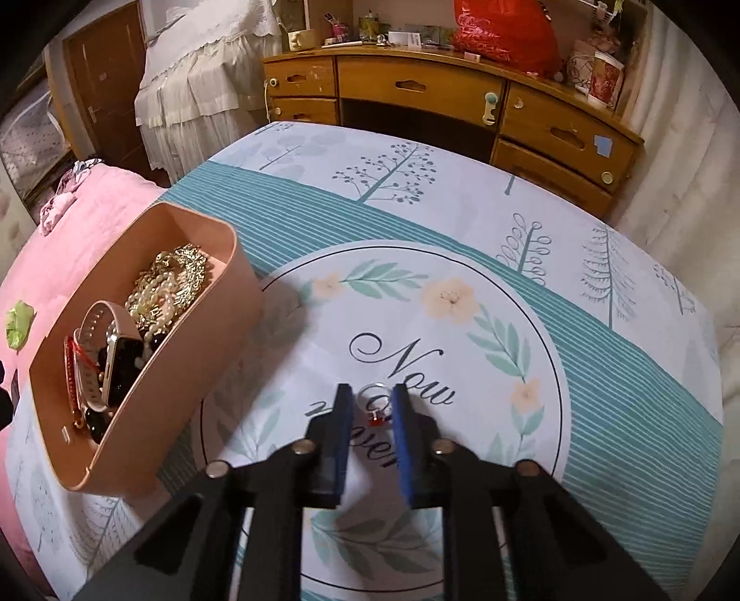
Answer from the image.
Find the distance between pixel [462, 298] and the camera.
15.8 cm from the camera.
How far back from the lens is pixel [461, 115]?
It's 55.2 cm away.
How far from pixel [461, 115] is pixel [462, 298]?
It comes to 65.9 cm.
